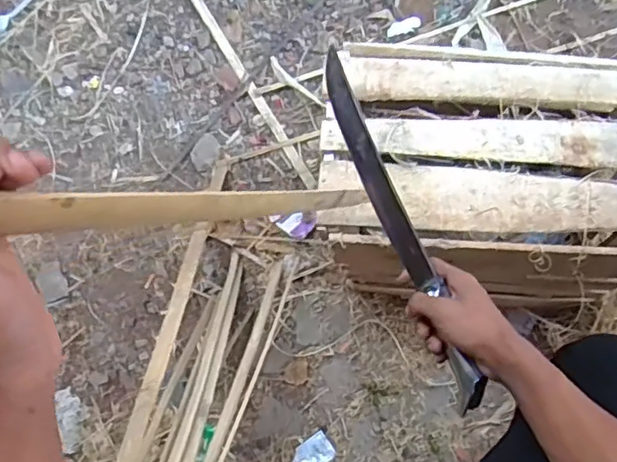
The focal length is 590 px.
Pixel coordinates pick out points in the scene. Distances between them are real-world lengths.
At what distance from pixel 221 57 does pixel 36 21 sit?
479 millimetres

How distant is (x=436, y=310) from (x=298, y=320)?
740 millimetres

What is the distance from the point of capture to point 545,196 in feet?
2.80

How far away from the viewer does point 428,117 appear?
92.0cm

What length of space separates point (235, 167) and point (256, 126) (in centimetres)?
11.3

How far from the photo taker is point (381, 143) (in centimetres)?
91.5

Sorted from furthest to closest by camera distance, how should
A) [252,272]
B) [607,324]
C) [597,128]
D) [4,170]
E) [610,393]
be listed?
[252,272], [607,324], [597,128], [610,393], [4,170]

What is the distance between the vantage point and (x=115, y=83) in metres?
1.49

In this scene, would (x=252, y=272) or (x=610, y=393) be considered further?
(x=252, y=272)

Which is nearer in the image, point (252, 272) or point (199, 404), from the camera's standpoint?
point (199, 404)

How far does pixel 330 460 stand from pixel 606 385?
2.468ft

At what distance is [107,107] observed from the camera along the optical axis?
1.47m

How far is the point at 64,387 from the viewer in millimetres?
1286

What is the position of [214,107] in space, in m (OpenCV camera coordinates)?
(-0.210, -0.281, 1.434)

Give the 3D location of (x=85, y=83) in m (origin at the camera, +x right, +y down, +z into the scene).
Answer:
(-0.519, -0.343, 1.499)

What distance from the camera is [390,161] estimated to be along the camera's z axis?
89.2cm

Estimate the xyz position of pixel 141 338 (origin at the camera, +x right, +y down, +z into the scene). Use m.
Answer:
(-0.351, 0.235, 1.298)

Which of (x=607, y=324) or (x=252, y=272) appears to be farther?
(x=252, y=272)

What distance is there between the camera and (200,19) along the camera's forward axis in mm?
1514

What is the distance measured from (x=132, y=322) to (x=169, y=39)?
0.69 m

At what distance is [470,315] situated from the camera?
0.53 meters

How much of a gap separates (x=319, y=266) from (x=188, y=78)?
562 millimetres

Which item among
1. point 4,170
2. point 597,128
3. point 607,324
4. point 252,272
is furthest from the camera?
point 252,272
